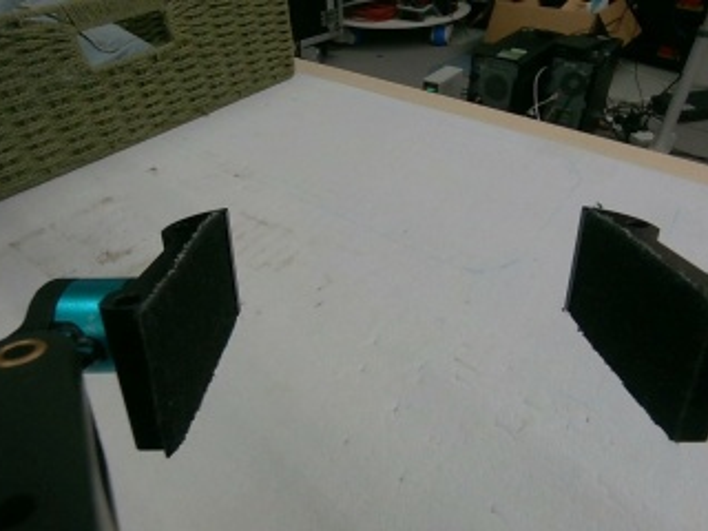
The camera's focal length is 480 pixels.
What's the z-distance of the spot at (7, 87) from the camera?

36.3 cm

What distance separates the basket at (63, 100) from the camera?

39.5 cm

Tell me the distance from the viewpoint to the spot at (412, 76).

241.0 cm

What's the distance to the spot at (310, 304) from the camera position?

28.1 cm

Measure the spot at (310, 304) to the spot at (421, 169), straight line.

17.4 cm

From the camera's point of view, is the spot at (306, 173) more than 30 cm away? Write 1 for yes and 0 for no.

1

